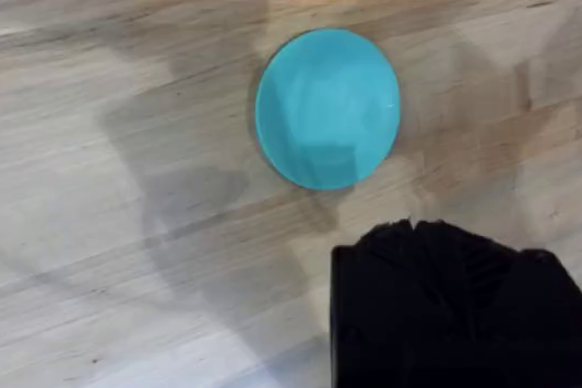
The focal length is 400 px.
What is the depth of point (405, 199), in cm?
34.7
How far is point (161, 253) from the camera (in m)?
0.280
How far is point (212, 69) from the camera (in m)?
0.259
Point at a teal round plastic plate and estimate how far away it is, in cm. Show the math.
Position in the image: (329, 96)
Edges: (328, 30), (328, 189)
Span in pixels = 189 - 30 = 159 px
Real span ≈ 11.4 cm
Distance from the camera = focal length · real span / span in pixels = 400 · 11.4 / 159 = 28.7 cm
